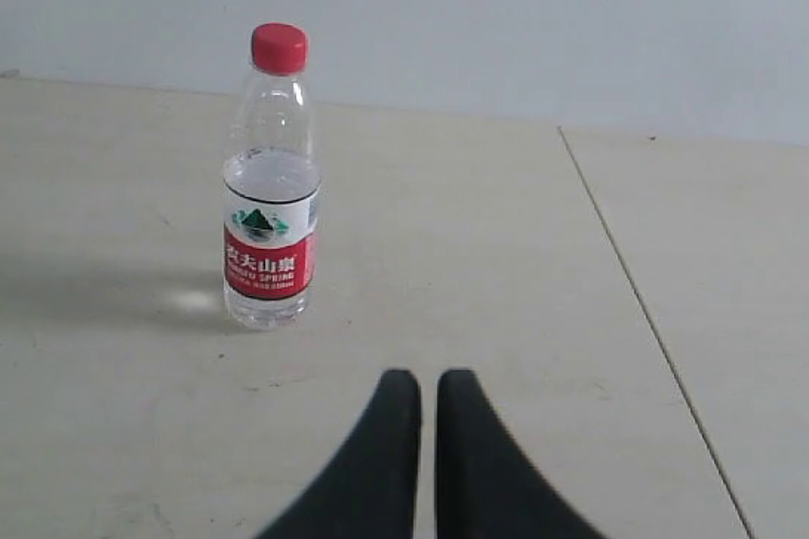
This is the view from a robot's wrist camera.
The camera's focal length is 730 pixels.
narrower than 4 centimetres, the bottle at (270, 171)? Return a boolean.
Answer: false
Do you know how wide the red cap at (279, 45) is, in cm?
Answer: 3.2 centimetres
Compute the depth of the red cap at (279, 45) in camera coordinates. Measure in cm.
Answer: 41.8 centimetres
